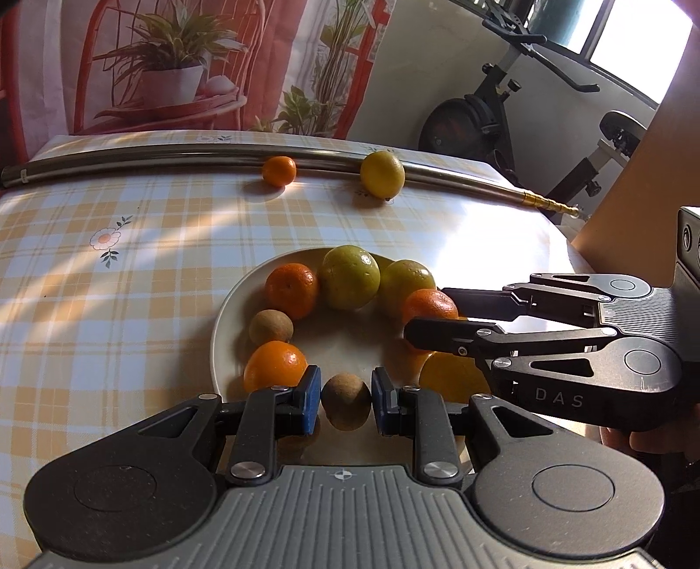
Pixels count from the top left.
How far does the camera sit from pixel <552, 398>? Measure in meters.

0.102 m

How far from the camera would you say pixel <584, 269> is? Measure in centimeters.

46.9 cm

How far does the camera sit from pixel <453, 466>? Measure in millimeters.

61 mm

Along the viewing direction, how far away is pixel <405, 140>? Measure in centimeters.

150.6 cm

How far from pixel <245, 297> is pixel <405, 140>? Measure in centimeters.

156.4 cm

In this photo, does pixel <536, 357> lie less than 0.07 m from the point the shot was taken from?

No

